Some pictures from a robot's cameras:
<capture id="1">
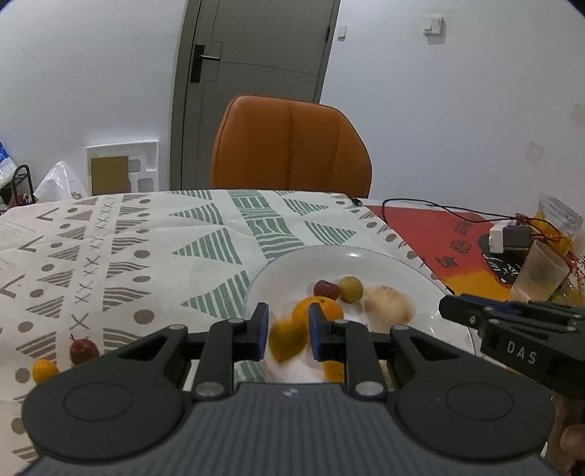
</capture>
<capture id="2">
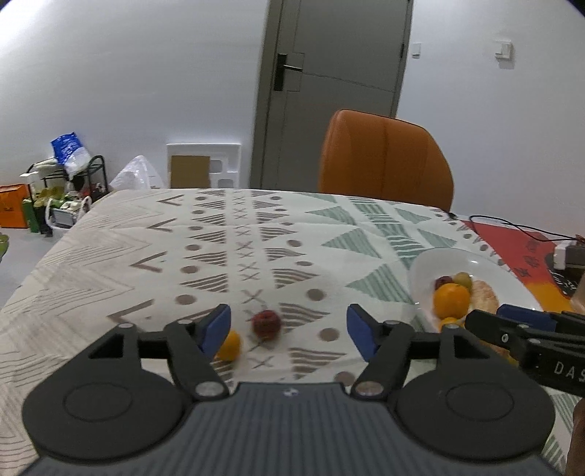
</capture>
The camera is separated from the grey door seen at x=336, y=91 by 1.473 m.
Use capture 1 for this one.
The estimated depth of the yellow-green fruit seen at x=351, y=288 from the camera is 0.263 m.
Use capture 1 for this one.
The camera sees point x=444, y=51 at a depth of 0.707 m.
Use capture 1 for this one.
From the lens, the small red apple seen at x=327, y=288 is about 0.252 m away.
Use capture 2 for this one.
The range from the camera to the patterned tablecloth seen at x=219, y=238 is 0.344 m.
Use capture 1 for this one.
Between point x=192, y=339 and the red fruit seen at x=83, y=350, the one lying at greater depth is the red fruit seen at x=83, y=350.
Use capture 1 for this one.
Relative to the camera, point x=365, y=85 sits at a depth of 1.180 m.
